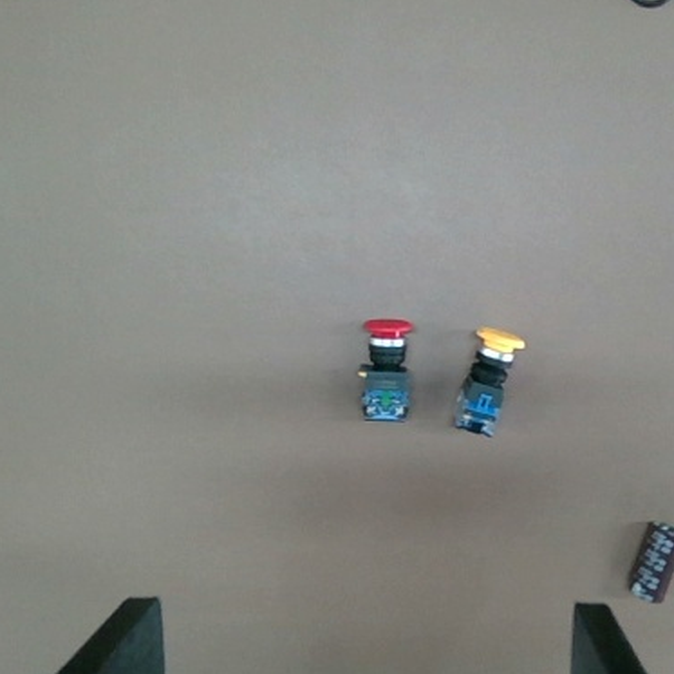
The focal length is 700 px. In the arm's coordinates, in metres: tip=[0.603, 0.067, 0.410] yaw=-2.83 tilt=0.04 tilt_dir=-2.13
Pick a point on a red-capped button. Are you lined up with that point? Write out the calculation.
Red-capped button: pixel (385, 373)
Spot straight below the gripper: (387, 398)
Gap right in the image: about -0.001 m
Gap up in the image: about 0.020 m
Image right, in the arm's axes = (cos(yaw), sin(yaw)) = (cos(-2.83), sin(-2.83)) = (-0.952, -0.307)
Image up, in the arm's axes = (-sin(yaw), cos(yaw)) = (0.307, -0.952)
Move = gap right * image right + gap up * image up = -0.001 * (-0.952, -0.307) + 0.020 * (0.307, -0.952) = (0.007, -0.019) m
Goal = tip + move = (0.603, 0.067) + (0.007, -0.019) = (0.610, 0.048) m
Length of the move = sqrt(0.007^2 + (-0.019)^2) = 0.02025 m
Lined up (within 0.02 m)? 0.02025 >= 0.02, so no
